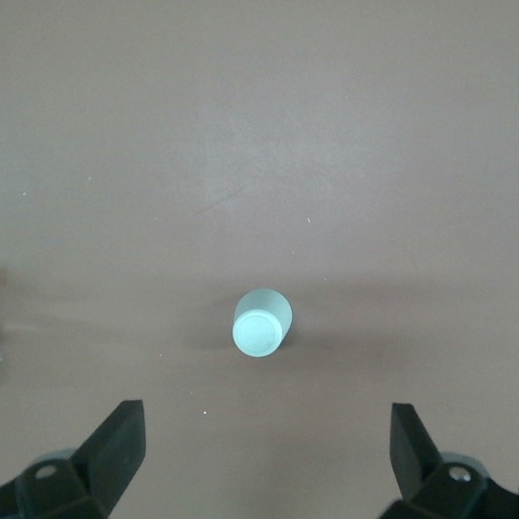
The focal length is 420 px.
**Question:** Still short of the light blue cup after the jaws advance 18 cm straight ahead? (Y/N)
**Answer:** Y

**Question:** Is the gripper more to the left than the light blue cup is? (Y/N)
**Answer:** N

